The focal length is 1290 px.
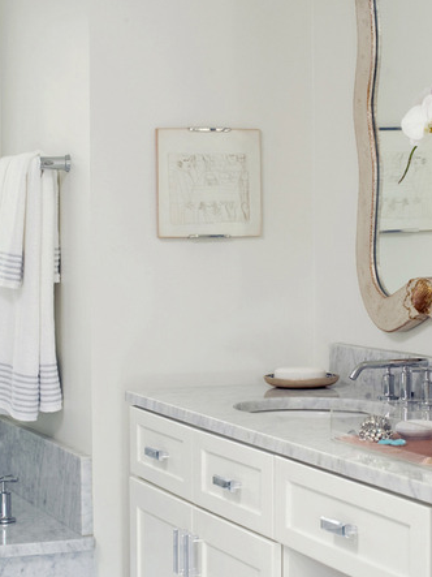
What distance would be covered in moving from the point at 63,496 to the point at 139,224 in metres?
0.79

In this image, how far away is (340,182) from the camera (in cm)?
349

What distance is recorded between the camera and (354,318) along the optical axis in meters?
3.43

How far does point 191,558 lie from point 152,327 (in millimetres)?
805

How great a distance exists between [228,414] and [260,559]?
1.33 ft

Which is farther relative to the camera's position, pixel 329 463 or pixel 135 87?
pixel 135 87

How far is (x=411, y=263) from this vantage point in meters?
3.09

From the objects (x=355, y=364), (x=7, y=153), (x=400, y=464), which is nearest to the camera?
(x=400, y=464)

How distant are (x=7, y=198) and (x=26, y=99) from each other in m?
0.45

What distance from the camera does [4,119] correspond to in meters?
4.31

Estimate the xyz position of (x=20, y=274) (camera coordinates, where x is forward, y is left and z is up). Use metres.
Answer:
(3.71, 0.56, 0.04)

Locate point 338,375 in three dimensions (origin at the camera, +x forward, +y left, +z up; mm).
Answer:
(3411, -326, -231)

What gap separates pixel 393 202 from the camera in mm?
3163

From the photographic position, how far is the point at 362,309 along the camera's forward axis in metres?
3.39

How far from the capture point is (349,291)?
346cm

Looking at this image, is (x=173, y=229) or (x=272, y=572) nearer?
(x=272, y=572)

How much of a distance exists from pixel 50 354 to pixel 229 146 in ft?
2.55

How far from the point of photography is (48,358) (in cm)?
367

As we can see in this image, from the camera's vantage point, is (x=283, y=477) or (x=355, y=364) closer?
(x=283, y=477)

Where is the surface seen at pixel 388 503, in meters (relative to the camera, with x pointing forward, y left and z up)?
(2.06, -0.28, -0.35)

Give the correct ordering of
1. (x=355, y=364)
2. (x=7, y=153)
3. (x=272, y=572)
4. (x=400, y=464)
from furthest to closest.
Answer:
(x=7, y=153), (x=355, y=364), (x=272, y=572), (x=400, y=464)

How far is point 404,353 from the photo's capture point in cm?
316

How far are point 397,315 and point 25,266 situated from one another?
1155 millimetres
